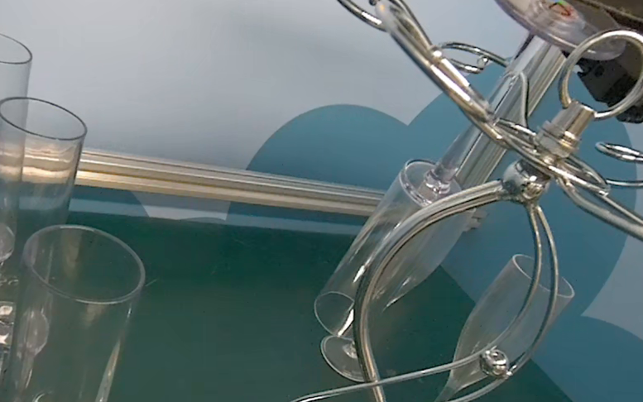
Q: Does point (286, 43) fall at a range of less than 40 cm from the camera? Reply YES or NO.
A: NO
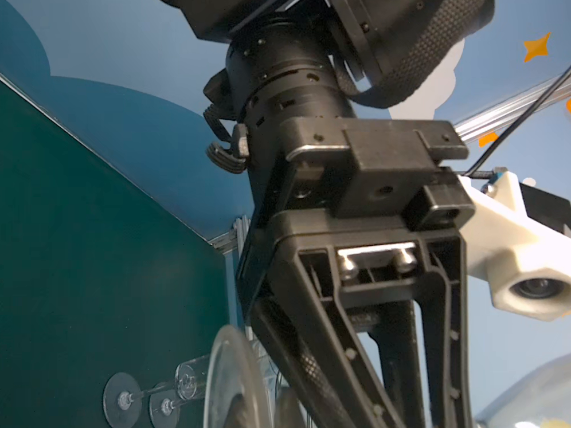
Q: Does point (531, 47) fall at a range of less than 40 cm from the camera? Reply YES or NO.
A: NO
